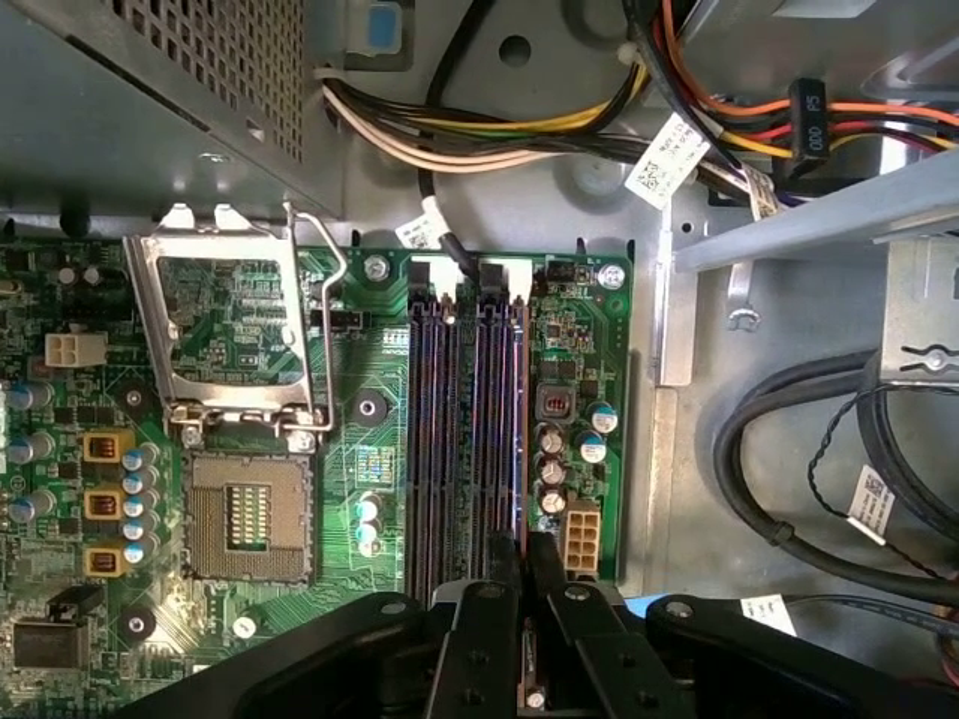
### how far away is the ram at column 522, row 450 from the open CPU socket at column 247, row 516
0.091 m

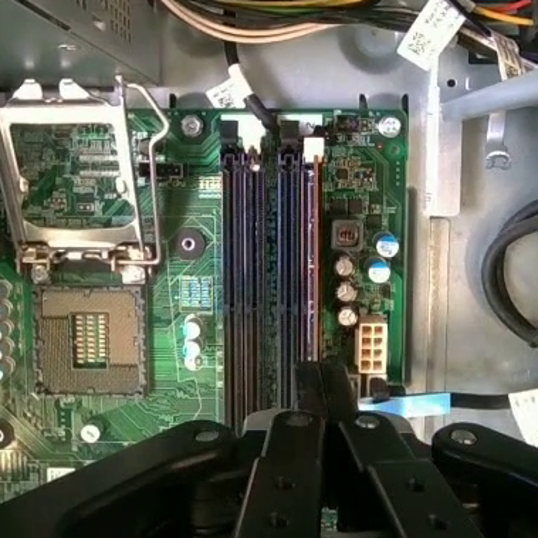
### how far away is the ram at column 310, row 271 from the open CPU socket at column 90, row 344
0.089 m

